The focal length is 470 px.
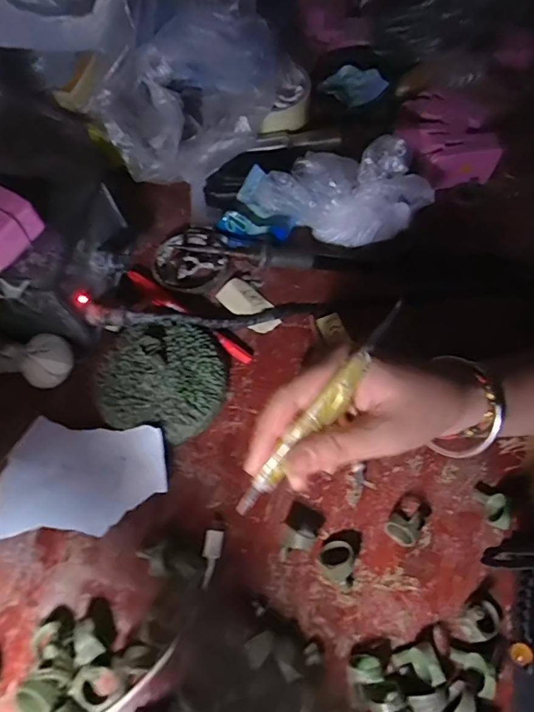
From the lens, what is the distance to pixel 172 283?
42.7cm

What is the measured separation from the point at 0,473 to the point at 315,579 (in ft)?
0.823

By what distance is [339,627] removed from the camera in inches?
12.58

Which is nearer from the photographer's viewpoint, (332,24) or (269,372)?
(269,372)

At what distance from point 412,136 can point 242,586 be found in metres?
0.432

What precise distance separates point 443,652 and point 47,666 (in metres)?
0.254

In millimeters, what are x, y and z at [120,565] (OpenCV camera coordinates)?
(-105, 150, 339)

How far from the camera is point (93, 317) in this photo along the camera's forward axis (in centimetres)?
38.7

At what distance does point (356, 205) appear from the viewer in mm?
432

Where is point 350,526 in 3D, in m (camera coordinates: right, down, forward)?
(0.061, 0.125, 0.349)

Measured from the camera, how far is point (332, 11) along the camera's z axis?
0.551 metres

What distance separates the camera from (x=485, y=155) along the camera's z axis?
18.02 inches

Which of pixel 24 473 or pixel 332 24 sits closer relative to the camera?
pixel 24 473

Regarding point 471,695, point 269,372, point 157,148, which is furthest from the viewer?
point 157,148

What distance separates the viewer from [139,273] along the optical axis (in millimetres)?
434

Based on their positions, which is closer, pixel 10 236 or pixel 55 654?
pixel 55 654

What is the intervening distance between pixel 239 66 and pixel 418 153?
0.620 ft

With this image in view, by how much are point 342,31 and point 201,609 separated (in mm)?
620

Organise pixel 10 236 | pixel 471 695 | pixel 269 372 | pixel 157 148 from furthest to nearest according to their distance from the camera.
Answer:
pixel 157 148 → pixel 269 372 → pixel 10 236 → pixel 471 695

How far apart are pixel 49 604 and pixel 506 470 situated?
350 millimetres

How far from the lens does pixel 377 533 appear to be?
346 mm

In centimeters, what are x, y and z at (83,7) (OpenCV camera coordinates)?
(-16.0, -30.3, 41.1)

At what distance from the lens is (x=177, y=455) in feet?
1.217
